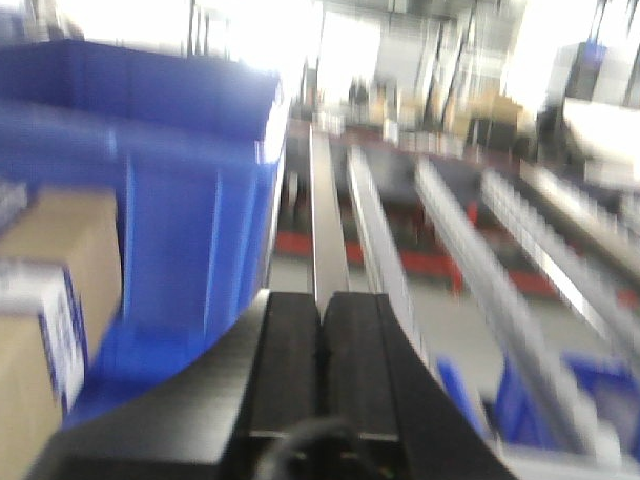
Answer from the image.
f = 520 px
**Question:** Find out if the spot at pixel (226, 349) is farther than 0.19 m from the camera
Return JSON.
**Answer:** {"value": false}

**Question:** Can you tell how far the cardboard box at (40, 301) is from the camera? Use meters. No need to be exact. Return JSON.
**Answer:** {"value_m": 0.29}

**Question:** Which is closer to where the photo was taken from, the spot at pixel (186, 218) or the spot at pixel (312, 381)? Return JSON.
**Answer:** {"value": "spot at pixel (312, 381)"}

**Question:** Now determine: the blue bin at (166, 197) or the spot at pixel (458, 183), which is farther from the camera? Return JSON.
**Answer:** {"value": "spot at pixel (458, 183)"}

**Question:** What's the camera's distance to the spot at pixel (20, 162)? Use meters. No need to be exact. Return JSON.
**Answer:** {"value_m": 0.35}

**Question:** The spot at pixel (368, 364) is how far from the camera? Use meters. No need to be exact. Return JSON.
**Answer:** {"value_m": 0.09}

**Question:** What depth would a depth sensor at the camera report for the spot at pixel (45, 98)? Use meters. No need to be exact. Return JSON.
**Answer:** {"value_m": 0.71}

